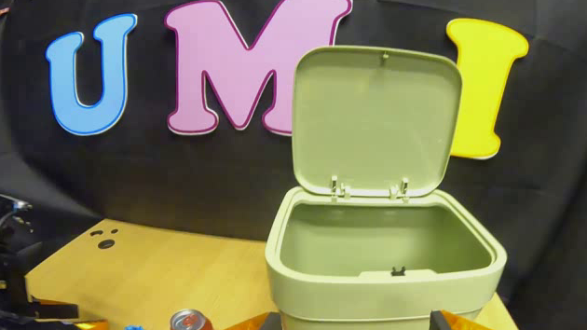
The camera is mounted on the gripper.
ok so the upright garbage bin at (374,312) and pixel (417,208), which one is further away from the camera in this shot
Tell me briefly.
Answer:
Pixel (417,208) is deeper.
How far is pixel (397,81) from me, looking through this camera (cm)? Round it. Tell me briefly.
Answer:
29 centimetres.
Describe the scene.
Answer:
A pale green container with its hinged lid open stands on a light tabletop in front of a black backdrop. Large colourful letters in blue, pink and yellow are fixed to the backdrop. The top of a can and some orange-tipped gripper parts show at the bottom edge.
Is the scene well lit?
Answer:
Yes, the scene is brightly lit, though the dark backdrop shows little detail.
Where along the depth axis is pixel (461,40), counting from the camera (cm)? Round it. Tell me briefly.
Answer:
The camera is 42 centimetres from pixel (461,40).
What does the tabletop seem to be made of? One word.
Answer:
Wood
